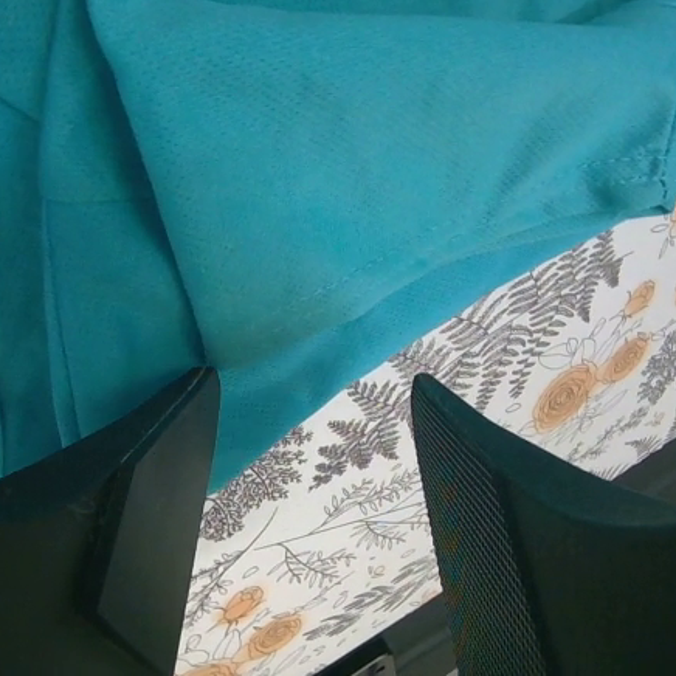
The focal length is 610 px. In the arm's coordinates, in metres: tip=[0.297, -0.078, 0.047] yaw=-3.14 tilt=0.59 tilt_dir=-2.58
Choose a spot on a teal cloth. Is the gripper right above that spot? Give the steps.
Teal cloth: pixel (132, 157)
Going straight down, the gripper lands at: (284, 353)
Offset right in the image ~ -0.030 m
Offset up in the image ~ 0.056 m
Image right, in the arm's axes = (cos(yaw), sin(yaw)) = (cos(-3.14), sin(-3.14)) = (-1.000, -0.002)
Image up, in the arm's axes = (-sin(yaw), cos(yaw)) = (0.002, -1.000)
Move = offset right * image right + offset up * image up = -0.030 * (-1.000, -0.002) + 0.056 * (0.002, -1.000) = (0.030, -0.056) m
New position = tip + move = (0.297, -0.078) + (0.030, -0.056) = (0.327, -0.134) m
Length of the move = sqrt(0.030**2 + (-0.056)**2) = 0.064 m
Lined up (within 0.02 m)? 0.064 >= 0.02, so no
